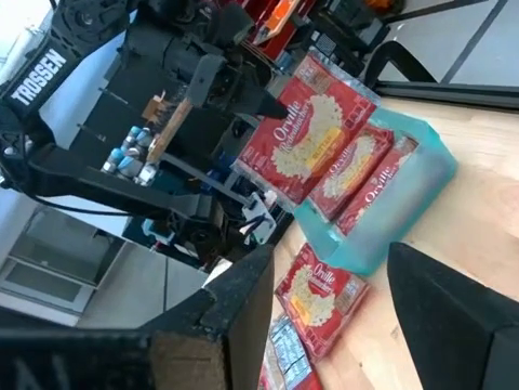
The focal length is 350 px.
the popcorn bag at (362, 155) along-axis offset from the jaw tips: 0.412 m
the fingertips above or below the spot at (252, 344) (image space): above
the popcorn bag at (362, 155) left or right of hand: right
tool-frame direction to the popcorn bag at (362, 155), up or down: down
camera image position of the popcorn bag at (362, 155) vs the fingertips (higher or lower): higher
